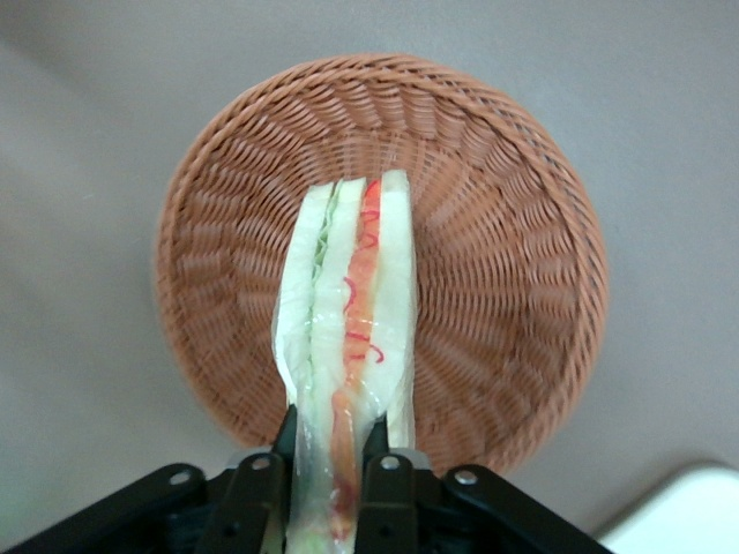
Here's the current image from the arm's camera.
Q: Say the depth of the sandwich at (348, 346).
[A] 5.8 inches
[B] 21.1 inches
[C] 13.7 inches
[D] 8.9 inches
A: [A]
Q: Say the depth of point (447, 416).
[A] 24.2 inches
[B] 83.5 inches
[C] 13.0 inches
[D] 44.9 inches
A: [C]
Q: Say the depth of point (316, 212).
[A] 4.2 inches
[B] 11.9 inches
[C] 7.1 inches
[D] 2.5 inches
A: [C]
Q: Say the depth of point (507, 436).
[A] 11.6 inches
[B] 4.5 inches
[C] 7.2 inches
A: [A]
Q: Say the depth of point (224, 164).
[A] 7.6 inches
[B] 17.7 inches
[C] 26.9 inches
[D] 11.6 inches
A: [D]
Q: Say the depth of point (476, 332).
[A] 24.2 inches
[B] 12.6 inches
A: [B]
